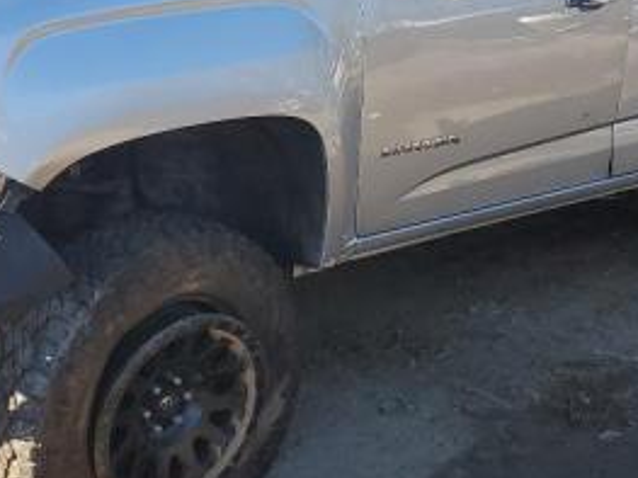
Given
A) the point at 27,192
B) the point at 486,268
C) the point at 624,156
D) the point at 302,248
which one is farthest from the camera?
the point at 486,268

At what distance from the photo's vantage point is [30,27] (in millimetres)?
2740

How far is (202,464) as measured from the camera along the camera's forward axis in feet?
10.9

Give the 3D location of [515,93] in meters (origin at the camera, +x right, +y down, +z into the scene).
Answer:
(0.59, -0.44, 3.87)

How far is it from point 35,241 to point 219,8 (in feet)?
2.45

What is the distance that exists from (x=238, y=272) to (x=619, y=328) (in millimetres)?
1986

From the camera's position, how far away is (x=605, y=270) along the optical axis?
5.27m

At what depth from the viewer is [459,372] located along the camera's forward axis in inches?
169

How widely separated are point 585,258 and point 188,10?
2823mm

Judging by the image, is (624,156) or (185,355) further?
(624,156)

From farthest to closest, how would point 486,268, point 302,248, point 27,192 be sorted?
1. point 486,268
2. point 302,248
3. point 27,192

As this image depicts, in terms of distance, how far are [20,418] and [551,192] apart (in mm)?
1981

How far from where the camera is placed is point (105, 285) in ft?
9.72

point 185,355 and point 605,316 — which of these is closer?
point 185,355

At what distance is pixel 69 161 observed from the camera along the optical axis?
2.82 metres

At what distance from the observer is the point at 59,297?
9.72 ft

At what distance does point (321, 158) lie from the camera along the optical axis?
341 cm

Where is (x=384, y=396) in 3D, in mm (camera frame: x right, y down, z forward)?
(203, 488, 4108)

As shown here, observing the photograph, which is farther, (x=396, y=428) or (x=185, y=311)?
(x=396, y=428)

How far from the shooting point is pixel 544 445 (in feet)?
12.7

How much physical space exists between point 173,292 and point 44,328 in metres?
0.32

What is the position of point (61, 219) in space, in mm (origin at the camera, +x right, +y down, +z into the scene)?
(-652, -50, 3267)

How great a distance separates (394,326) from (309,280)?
0.53 m
